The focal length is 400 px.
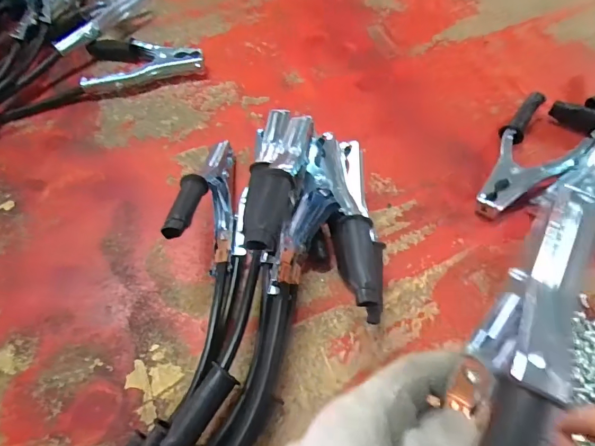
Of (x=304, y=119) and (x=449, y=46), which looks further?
(x=449, y=46)

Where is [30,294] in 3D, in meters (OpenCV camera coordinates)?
(-0.230, 0.062, 0.325)

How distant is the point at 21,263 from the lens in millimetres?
341

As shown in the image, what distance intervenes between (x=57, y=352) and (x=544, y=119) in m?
0.514

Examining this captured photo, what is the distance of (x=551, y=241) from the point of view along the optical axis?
1.207ft

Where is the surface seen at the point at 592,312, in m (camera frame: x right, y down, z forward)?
(0.236, 0.072, 0.341)

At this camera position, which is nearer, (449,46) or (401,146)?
(401,146)

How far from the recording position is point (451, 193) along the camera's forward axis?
0.391 meters

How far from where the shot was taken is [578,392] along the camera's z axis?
0.978 ft

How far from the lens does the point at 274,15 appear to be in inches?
20.15

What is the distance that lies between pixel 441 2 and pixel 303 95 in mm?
241

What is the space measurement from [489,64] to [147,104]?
394 mm

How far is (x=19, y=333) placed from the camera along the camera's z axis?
1.031 ft

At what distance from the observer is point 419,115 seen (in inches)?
17.18

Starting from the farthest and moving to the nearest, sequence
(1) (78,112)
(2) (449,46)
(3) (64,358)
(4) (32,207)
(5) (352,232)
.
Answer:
(2) (449,46) → (1) (78,112) → (4) (32,207) → (3) (64,358) → (5) (352,232)

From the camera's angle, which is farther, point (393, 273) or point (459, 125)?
point (459, 125)

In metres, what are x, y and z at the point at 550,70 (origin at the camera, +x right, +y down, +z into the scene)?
(0.285, -0.173, 0.476)

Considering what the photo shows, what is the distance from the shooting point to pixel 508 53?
1.602ft

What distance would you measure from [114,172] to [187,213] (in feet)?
0.495

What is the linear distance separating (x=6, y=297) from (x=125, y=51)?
0.306m

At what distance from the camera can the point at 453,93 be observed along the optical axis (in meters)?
0.453

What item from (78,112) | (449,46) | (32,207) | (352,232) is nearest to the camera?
(352,232)

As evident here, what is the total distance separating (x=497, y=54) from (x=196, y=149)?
14.54 inches
